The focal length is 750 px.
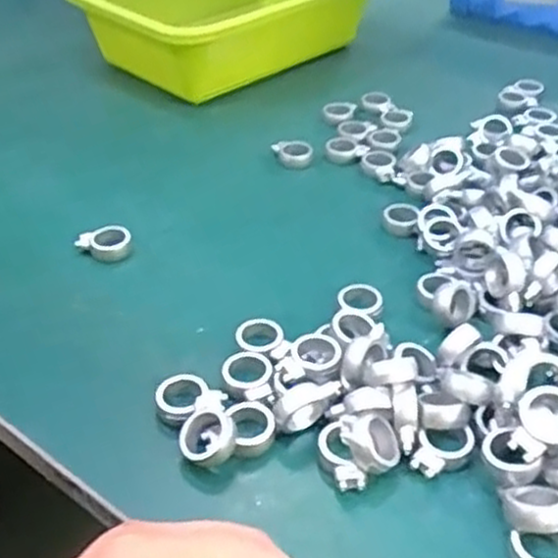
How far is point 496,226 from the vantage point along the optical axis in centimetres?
46.2

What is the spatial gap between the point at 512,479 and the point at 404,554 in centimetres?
5.7

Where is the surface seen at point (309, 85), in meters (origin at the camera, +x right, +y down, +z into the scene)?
(0.028, -0.176, 0.679)

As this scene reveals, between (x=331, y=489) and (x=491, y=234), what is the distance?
0.635ft

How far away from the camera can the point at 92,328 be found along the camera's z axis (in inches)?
16.46

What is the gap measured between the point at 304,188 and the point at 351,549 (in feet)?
0.956

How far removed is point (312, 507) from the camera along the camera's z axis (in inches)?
13.31

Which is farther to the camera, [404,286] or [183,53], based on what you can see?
[183,53]

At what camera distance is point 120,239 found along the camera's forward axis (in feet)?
1.572

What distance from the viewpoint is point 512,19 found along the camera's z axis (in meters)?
0.802

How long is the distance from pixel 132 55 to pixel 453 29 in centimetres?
37.3

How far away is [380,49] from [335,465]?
511 mm

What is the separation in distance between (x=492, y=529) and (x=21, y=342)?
0.261 meters

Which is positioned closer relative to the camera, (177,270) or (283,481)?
(283,481)

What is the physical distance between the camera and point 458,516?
331 millimetres

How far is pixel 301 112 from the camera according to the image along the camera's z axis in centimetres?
63.9

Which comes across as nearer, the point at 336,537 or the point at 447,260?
the point at 336,537

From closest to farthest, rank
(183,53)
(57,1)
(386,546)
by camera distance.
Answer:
1. (386,546)
2. (183,53)
3. (57,1)

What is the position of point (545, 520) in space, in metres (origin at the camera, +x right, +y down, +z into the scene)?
(0.110, 0.099, 0.311)

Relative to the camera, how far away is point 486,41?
2.552ft

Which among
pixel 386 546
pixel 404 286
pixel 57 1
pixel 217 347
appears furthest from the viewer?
pixel 57 1

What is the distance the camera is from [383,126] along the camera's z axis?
0.608 metres

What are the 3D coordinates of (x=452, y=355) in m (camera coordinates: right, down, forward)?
(0.087, 0.038, 0.379)
